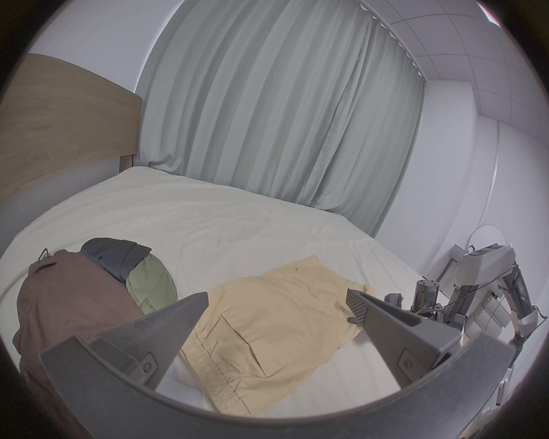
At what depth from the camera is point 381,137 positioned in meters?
1.249

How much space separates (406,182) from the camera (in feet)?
4.977

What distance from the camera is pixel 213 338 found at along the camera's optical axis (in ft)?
0.515

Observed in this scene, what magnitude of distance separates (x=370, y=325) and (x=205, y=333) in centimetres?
20.7

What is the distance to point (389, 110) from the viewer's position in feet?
3.679

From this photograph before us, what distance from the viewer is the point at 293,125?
3.328 feet

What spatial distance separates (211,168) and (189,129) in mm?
326

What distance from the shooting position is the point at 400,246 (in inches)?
60.55

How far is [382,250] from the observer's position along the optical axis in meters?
0.929

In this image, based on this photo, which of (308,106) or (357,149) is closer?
(308,106)

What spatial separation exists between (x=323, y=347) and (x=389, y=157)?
1.987 m

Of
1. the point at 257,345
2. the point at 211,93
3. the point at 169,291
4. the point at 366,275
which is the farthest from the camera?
the point at 211,93

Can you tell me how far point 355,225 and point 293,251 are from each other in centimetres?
153.0

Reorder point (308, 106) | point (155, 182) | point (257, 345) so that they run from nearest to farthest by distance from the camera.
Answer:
point (257, 345) → point (155, 182) → point (308, 106)

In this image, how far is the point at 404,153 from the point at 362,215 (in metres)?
1.016

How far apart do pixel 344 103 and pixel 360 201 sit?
41.79 inches

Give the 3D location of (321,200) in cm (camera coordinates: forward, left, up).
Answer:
(142.5, -46.8, 19.4)

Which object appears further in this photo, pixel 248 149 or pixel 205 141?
pixel 248 149

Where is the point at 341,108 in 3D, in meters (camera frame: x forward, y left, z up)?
(1.013, -0.577, 0.953)

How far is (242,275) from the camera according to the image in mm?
341

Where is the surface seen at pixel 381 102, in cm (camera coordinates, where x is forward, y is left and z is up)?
(106.1, -110.5, 121.5)

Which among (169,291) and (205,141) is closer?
(169,291)

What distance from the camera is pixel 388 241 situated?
5.528 ft
